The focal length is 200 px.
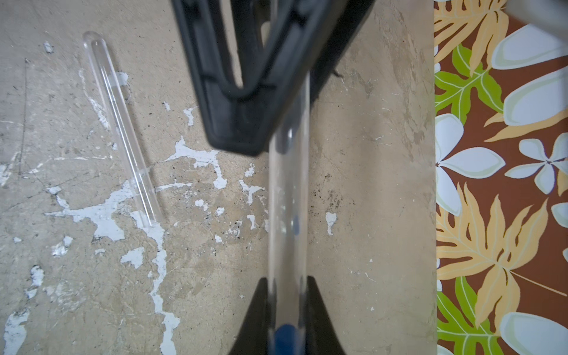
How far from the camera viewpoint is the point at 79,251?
0.152 metres

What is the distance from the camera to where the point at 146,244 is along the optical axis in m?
0.174

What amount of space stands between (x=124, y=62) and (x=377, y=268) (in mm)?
410

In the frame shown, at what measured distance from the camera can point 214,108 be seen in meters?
0.055

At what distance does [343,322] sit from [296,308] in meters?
0.276

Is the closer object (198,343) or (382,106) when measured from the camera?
(198,343)

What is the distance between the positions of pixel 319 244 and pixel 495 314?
0.410 m

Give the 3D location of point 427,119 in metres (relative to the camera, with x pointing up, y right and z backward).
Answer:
(0.121, 0.326, -0.448)

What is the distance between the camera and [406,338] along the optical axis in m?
0.368

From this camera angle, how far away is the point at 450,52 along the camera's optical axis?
0.492m

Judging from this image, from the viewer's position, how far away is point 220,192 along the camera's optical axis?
20.8cm

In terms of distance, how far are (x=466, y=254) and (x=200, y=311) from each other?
53.3 centimetres

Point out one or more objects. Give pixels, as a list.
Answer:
- test tube (287, 199)
- blue stopper (287, 337)

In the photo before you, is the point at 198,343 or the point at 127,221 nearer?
the point at 127,221

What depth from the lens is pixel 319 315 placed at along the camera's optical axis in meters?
0.071

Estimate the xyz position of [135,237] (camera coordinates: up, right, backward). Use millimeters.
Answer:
(-48, -126, -170)

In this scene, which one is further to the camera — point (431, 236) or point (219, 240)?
point (431, 236)

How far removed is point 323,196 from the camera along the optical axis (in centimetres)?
27.9
